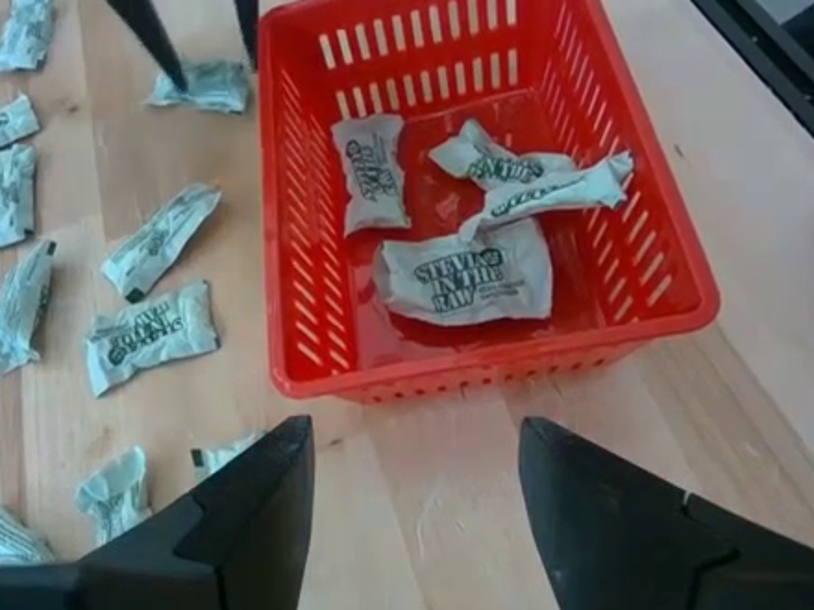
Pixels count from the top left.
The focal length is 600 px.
If this photo were rotated a quarter turn clockwise, which part would the pale green packet at (x=2, y=126) end up in, top or bottom? Format: JSON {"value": "top"}
If the gripper moves right in the camera's view, relative to the pale green packet at (x=2, y=126) is it heading away from it or toward it? Format: JSON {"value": "away from it"}
